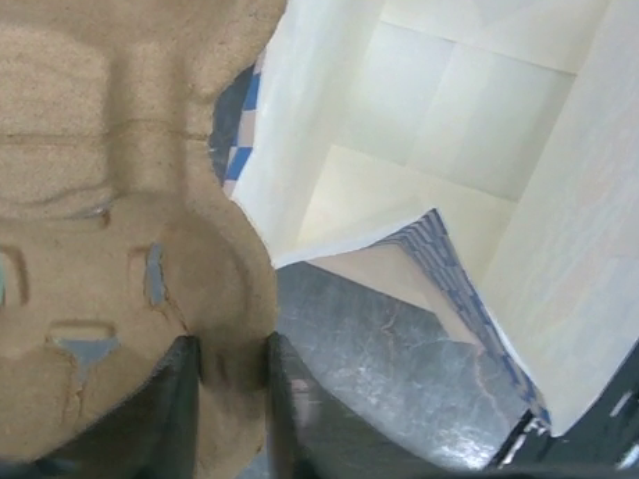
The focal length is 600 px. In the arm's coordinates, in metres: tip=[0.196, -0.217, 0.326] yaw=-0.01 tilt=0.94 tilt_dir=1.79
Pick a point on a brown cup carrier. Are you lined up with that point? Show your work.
Brown cup carrier: pixel (20, 81)
Where the gripper would land if lowered straight down: (232, 345)
Error right in the image ≈ -0.023 m
Error up in the image ≈ 0.052 m
Image right, in the arm's axes = (cos(yaw), sin(yaw)) = (cos(-0.01), sin(-0.01)) = (1.000, -0.010)
Image up, in the arm's axes = (-sin(yaw), cos(yaw)) = (0.010, 1.000)
Move = error right · image right + error up · image up = -0.023 · (1.000, -0.010) + 0.052 · (0.010, 1.000) = (-0.022, 0.052) m
Target = tip + move = (0.196, -0.217) + (-0.022, 0.052) = (0.174, -0.165) m
Length of the move = √((-0.022)² + 0.052²) = 0.056 m
Lined up (within 0.02 m)? 0.056 ≥ 0.02, so no
